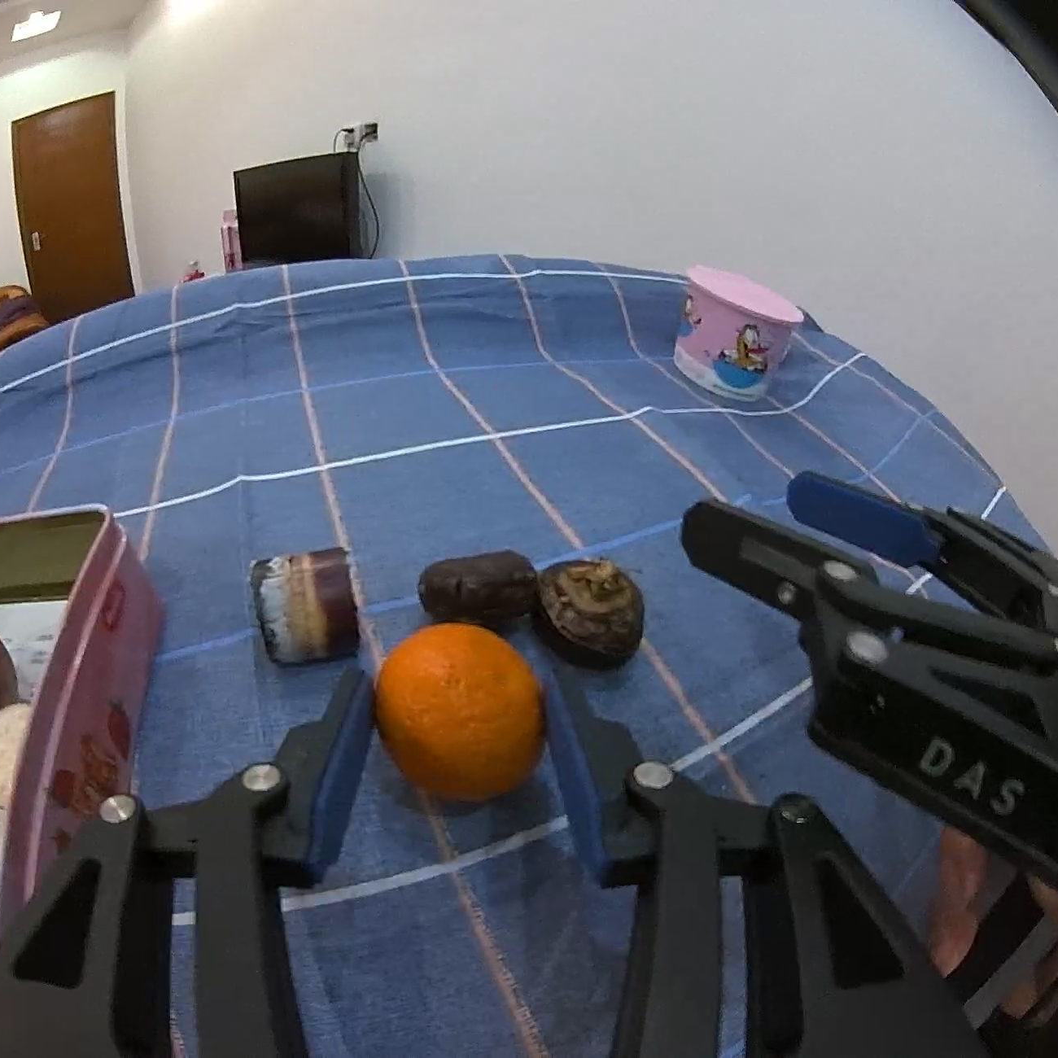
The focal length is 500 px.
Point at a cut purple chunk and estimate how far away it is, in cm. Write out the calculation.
Pixel: (308, 605)
Endpoints: (296, 554), (315, 662)
Size in pixels = √((315 - 296)² + (662 - 554)²) = 110 px
Physical size ≈ 3.3 cm
Distance from the camera = focal length · physical size / size in pixels = 500 · 3.3 / 110 = 15.0 cm
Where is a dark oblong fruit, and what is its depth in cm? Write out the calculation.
Pixel: (477, 587)
Endpoints: (419, 602), (536, 586)
Size in pixels = √((536 - 419)² + (602 - 586)²) = 118 px
Physical size ≈ 3.7 cm
Distance from the camera = focal length · physical size / size in pixels = 500 · 3.7 / 118 = 15.7 cm
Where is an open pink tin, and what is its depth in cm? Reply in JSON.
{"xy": [94, 644], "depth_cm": 11.4}
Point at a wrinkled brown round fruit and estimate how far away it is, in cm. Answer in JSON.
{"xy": [589, 611], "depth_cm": 15.1}
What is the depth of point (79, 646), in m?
0.107
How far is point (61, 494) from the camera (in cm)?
21.4
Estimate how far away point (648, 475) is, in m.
0.234
